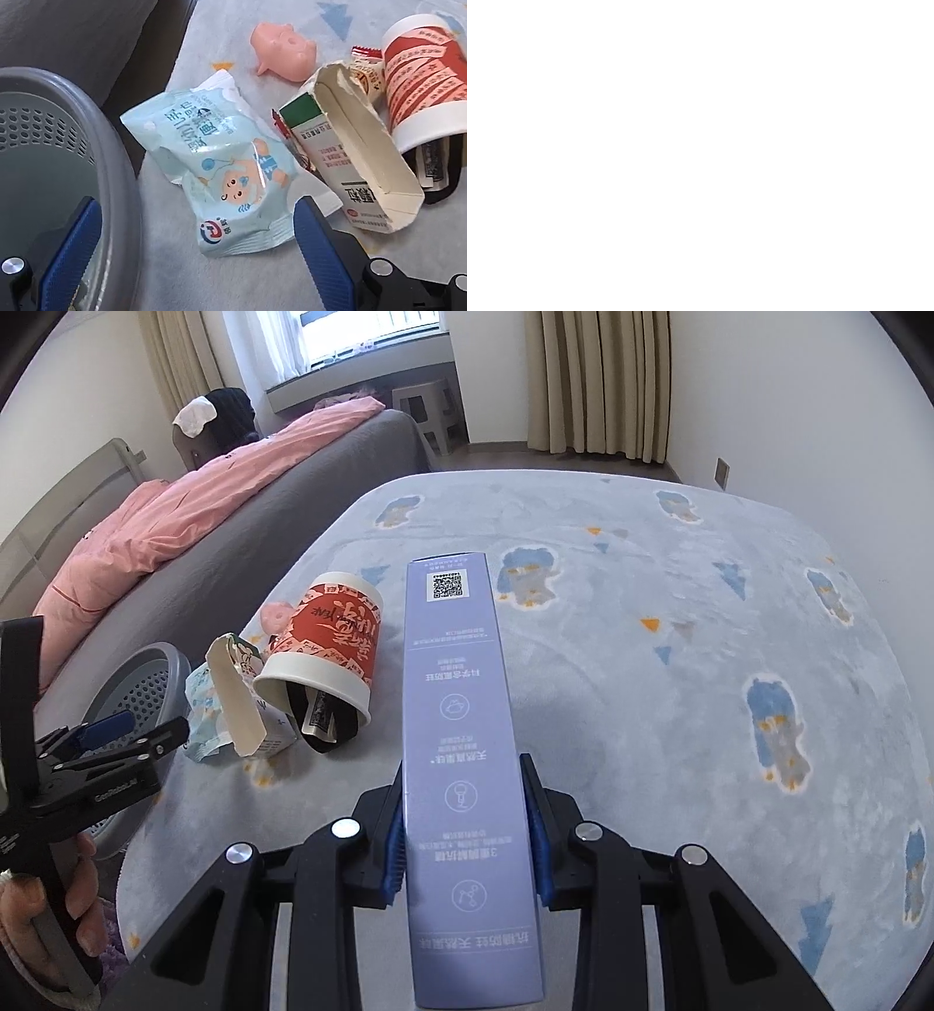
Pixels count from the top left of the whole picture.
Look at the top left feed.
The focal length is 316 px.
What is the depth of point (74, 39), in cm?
42.1
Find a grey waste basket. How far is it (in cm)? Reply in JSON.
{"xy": [114, 169], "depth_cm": 16.1}
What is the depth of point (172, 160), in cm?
16.2
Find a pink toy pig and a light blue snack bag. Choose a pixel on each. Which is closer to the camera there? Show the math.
Pink toy pig: pixel (283, 49), depth ≈ 19.3 cm
Light blue snack bag: pixel (221, 179), depth ≈ 15.1 cm
Compare the depths: 15.1 < 19.3
Closer: light blue snack bag
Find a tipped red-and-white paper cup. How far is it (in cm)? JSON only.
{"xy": [436, 82], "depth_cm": 12.1}
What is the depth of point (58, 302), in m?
0.070
